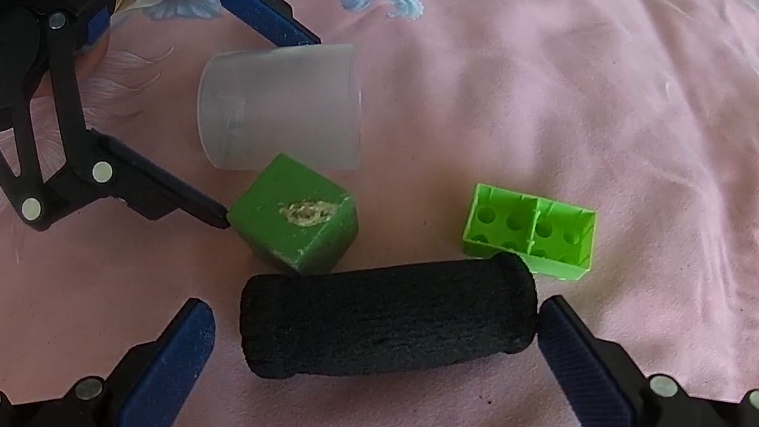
From the image, the width of the black foam cylinder at <385, 327> is estimated at 3.0 centimetres.
From the viewpoint of this photo, the black foam cylinder at <385, 327> is 10.3 centimetres away.
The bright green hollow block at <530, 232> has a depth from the camera of 12.2 centimetres.
The camera depth at the scuffed green cube at <296, 222> is 11.9 centimetres.
Measured in 3D, the distance from the scuffed green cube at <296, 222> to the bright green hollow block at <530, 232> is 7.3 centimetres.
